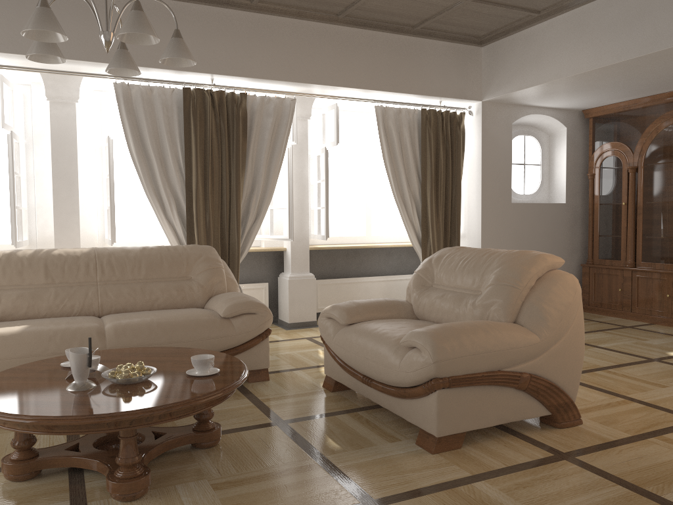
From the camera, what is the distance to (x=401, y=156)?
5865 mm

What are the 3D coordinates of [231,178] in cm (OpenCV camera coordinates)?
(-91, -65, 509)

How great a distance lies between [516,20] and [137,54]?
3370mm

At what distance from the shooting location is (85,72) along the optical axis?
4531 mm

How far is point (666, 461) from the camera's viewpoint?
2.58 metres

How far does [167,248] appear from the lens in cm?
434

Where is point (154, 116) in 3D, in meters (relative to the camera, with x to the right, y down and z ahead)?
(-1.52, -1.14, 4.86)

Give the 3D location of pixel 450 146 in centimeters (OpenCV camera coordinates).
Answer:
(119, -110, 606)

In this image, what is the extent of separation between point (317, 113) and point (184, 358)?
12.5ft

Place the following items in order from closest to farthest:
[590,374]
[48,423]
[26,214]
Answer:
[48,423] < [590,374] < [26,214]

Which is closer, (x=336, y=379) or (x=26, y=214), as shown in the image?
(x=336, y=379)

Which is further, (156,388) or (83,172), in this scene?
(83,172)

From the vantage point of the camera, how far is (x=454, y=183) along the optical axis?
6.11 meters

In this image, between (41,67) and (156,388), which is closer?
(156,388)

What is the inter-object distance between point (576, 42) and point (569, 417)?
11.2ft

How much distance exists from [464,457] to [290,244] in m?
3.48

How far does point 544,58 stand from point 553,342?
332cm

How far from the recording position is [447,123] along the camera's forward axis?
605cm

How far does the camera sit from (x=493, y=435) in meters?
2.90

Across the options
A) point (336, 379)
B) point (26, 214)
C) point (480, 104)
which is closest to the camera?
point (336, 379)

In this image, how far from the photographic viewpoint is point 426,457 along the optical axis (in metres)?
2.64

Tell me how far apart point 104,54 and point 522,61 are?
3715 mm

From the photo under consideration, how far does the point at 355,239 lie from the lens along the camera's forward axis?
21.8ft
